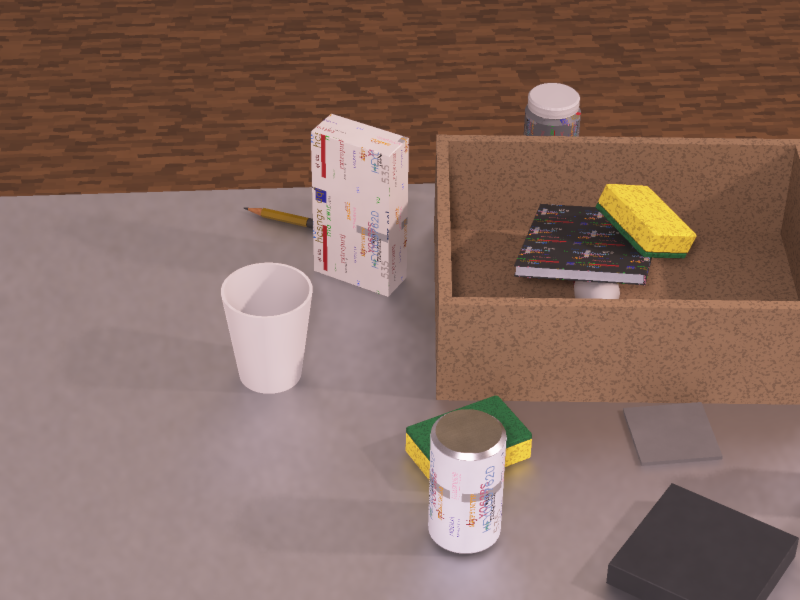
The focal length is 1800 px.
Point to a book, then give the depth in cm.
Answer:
[579, 248], 183.7 cm

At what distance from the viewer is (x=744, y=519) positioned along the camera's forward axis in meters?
1.623

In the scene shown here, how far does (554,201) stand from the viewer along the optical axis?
6.522ft

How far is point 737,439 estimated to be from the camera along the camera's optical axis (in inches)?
68.72

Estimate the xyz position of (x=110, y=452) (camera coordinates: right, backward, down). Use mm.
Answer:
(-277, -1722, 146)

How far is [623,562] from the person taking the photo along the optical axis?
1.579 m

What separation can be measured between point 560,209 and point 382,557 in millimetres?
505

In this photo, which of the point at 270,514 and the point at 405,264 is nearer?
the point at 270,514

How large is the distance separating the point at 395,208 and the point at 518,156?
0.565 ft

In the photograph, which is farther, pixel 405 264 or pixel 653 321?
pixel 405 264

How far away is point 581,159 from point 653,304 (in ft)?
0.943

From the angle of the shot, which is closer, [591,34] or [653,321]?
[653,321]

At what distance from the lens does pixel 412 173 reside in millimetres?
3663

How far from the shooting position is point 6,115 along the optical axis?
3.822 m

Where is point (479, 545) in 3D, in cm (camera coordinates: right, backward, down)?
(7.1, -161.2, 22.0)

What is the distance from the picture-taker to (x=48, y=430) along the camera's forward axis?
174.6 centimetres

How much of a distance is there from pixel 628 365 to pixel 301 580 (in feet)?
1.302

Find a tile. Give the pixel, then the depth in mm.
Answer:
[672,434], 1744 mm

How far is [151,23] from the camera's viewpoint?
4.142 metres
